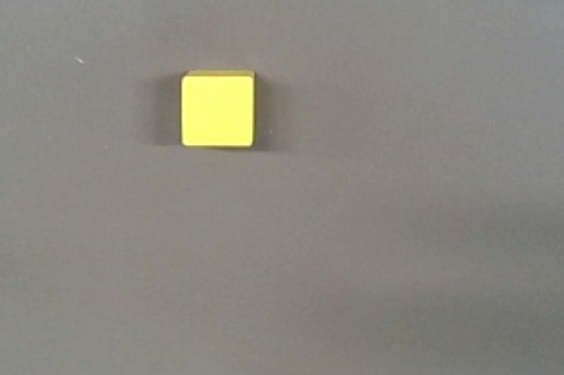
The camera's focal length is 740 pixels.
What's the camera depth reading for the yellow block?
0.515 m.
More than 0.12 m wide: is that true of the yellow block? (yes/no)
No.
